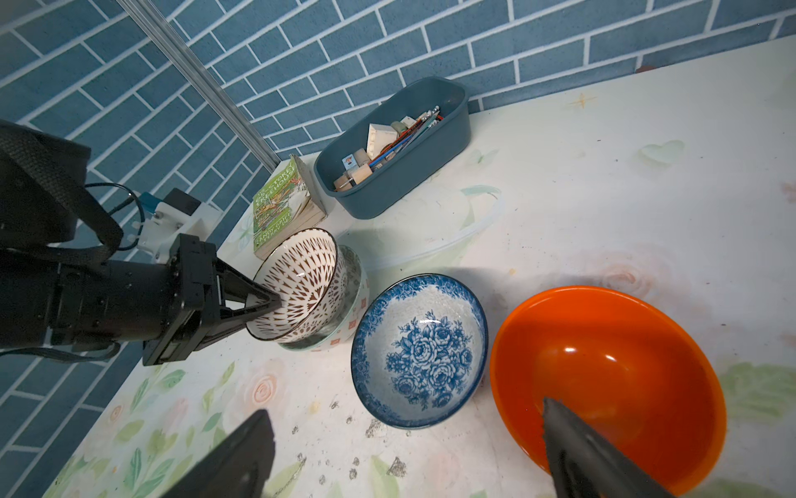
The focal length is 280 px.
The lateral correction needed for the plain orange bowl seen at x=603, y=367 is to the right.
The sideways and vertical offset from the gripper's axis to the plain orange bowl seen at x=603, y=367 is 14 centimetres right and 6 centimetres down.
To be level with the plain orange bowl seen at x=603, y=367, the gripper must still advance 8 centimetres.
